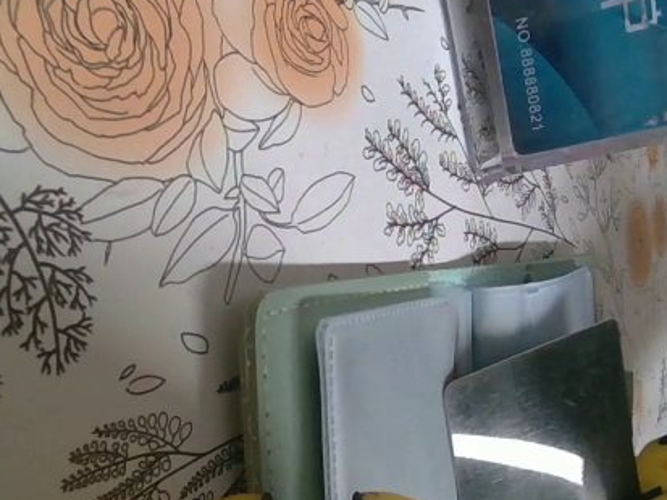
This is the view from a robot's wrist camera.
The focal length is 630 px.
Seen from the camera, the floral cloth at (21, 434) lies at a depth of seven centimetres.
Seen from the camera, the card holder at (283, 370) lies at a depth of ten centimetres.
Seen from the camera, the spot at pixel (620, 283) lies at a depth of twenty-six centimetres.
